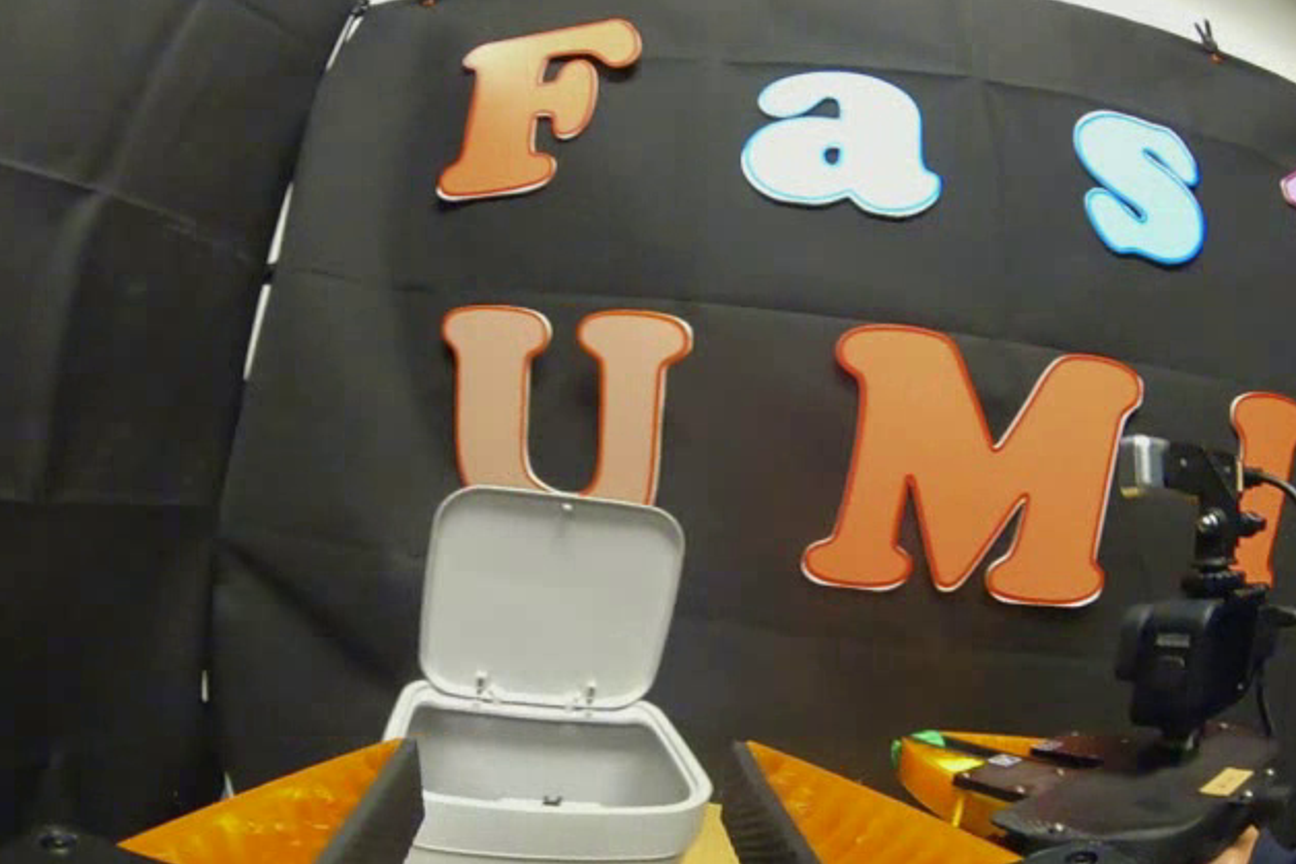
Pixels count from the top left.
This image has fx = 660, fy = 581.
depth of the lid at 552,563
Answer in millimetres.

548 millimetres

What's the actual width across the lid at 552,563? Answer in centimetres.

21.4 centimetres

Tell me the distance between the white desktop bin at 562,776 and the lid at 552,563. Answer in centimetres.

24.4 centimetres

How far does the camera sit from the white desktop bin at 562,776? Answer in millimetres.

549 millimetres

